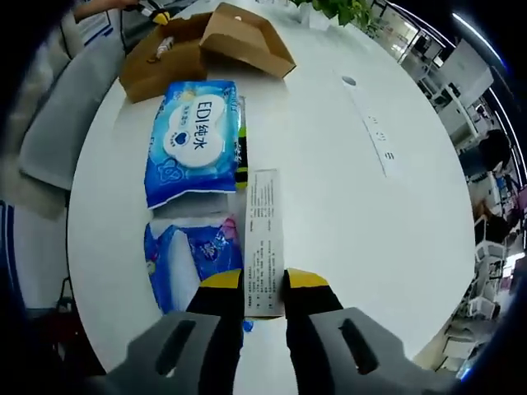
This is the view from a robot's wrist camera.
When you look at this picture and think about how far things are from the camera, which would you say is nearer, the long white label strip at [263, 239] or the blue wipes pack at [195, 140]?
The long white label strip
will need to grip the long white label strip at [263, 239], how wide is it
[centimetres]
Roughly 2.6cm
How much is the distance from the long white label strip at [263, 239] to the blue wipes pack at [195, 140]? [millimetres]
Roughly 131mm
